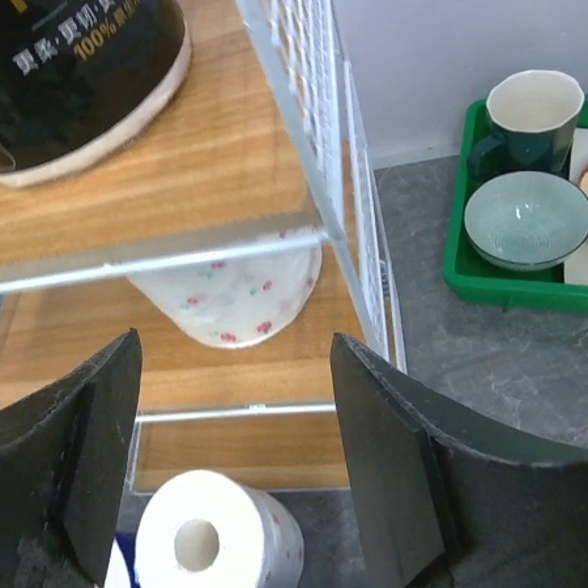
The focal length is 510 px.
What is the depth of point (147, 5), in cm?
16.3
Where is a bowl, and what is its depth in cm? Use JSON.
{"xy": [527, 218], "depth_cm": 51.3}
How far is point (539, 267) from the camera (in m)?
0.47
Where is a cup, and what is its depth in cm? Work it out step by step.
Pixel: (536, 105)
Endpoints: (517, 170), (538, 70)
Apparent size = √((538 − 517)² + (170 − 70)²) = 102 px
Physical size ≈ 10.0 cm
Depth = focal length × physical size / apparent size = 510 × 10.0 / 102 = 50.0 cm
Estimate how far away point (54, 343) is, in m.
0.37
